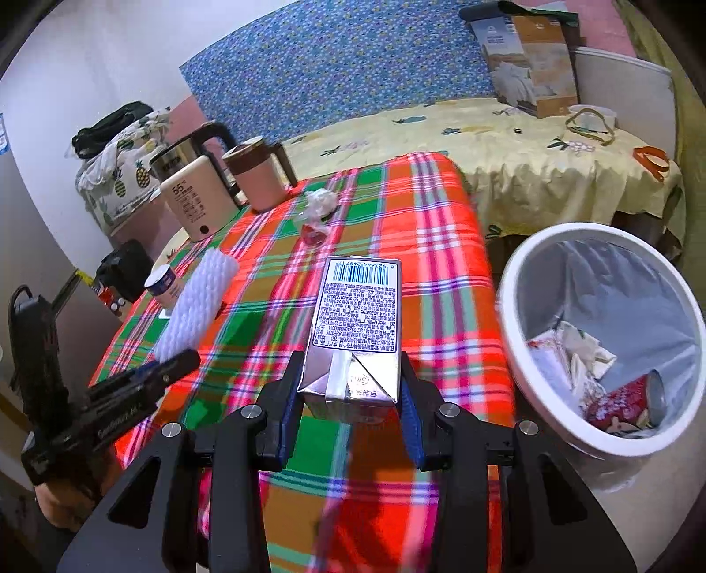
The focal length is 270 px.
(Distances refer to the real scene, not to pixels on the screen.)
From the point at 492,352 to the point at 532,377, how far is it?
36 millimetres

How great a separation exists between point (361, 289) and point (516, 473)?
0.092 metres

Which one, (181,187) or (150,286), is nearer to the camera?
(150,286)

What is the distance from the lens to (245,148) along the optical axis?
40.6 centimetres

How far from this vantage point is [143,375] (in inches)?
5.79

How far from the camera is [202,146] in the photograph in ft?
1.482

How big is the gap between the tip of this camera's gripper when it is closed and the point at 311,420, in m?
0.075

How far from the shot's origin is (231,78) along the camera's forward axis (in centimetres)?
108.0

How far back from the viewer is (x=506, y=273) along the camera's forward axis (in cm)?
20.2

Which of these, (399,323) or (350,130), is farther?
(350,130)

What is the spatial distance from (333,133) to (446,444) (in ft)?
4.516

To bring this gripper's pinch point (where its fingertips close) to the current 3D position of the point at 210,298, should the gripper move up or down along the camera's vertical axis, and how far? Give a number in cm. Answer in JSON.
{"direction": "up", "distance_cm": 3.2}

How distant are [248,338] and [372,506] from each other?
0.191 meters

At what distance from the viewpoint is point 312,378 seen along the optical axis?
9.5 centimetres

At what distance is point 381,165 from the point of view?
0.462 meters

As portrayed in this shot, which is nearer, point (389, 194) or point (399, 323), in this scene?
point (399, 323)

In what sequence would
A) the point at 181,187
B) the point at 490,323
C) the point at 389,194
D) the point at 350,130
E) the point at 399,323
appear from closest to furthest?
the point at 399,323 < the point at 490,323 < the point at 389,194 < the point at 181,187 < the point at 350,130

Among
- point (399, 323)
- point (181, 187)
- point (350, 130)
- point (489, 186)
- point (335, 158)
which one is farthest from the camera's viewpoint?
point (350, 130)

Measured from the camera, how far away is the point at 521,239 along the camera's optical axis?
0.603m

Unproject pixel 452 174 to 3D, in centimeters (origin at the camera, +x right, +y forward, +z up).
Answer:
(16.9, 37.4, 18.6)

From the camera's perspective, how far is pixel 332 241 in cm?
32.6

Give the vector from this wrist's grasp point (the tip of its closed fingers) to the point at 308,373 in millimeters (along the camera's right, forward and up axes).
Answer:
(-14, -33, 7)

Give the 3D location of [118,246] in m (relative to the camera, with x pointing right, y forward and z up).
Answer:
(-1.224, 1.070, 0.252)

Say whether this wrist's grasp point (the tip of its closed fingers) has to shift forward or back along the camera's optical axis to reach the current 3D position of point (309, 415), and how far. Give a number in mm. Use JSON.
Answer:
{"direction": "forward", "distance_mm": 49}

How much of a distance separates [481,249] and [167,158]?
22.19 inches

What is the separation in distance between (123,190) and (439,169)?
124.6 centimetres

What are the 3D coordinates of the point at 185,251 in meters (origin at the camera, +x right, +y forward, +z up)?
(-0.341, 0.506, 0.088)
